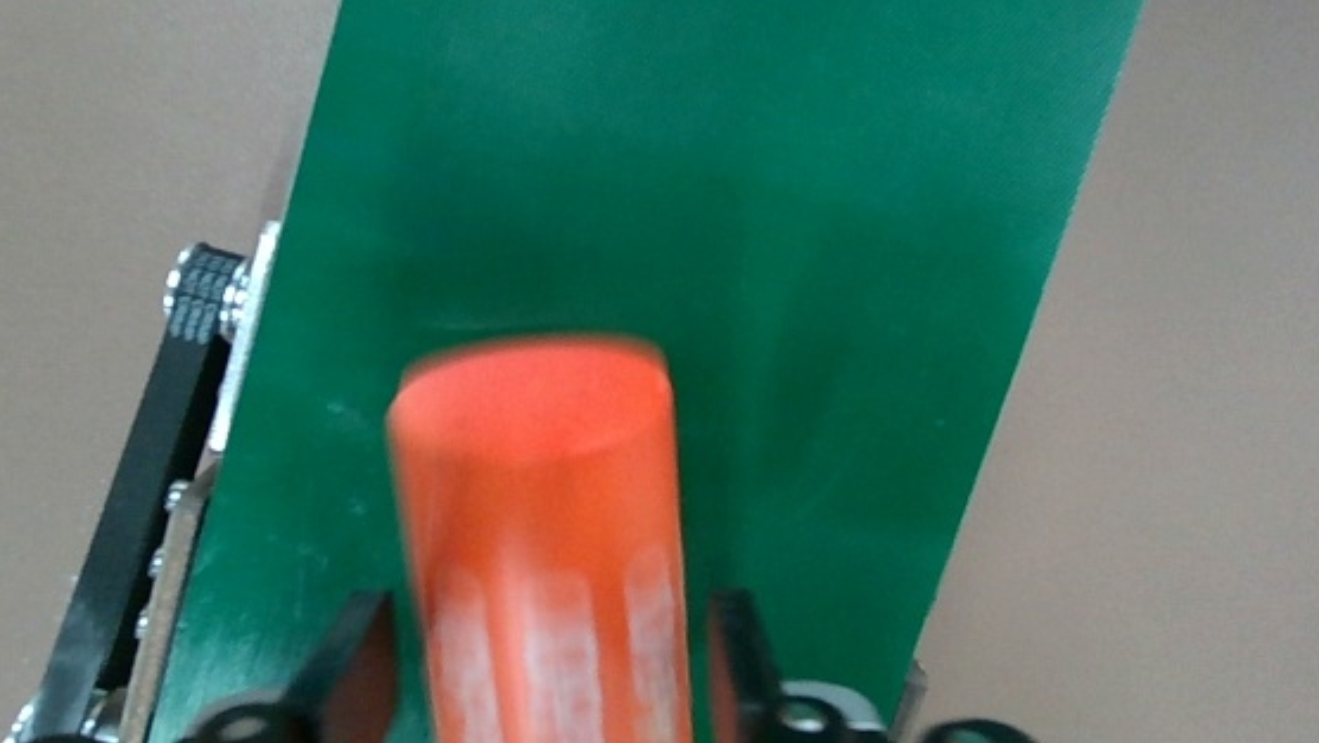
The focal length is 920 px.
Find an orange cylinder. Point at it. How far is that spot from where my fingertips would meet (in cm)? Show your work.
Where the fingertips would meet: at (552, 635), depth ≈ 16.4 cm
Orange cylinder: at (537, 542), depth ≈ 12.8 cm
Forward = object depth - fingertip depth = 12.8 - 16.4 = -3.6 cm
Right of the fingertips ≈ 0.0 cm
Down from the fingertips ≈ -2.7 cm
Distance = √(forward² + right² + down²) = √((-3.6)² + 0.0² + (-2.7)²) = 4.5 cm
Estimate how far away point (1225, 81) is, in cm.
25.6
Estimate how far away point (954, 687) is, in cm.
27.4
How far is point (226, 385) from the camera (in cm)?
17.8
